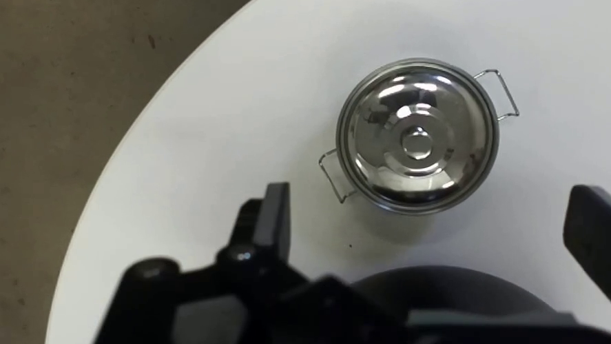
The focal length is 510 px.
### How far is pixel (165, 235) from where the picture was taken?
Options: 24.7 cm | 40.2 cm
40.2 cm

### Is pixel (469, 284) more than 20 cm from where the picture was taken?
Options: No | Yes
Yes

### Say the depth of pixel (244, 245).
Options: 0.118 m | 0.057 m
0.118 m

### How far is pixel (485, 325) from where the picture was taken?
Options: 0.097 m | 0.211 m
0.097 m

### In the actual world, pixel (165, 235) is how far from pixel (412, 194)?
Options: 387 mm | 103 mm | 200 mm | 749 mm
200 mm

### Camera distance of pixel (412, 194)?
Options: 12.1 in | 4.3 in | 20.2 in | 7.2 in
12.1 in

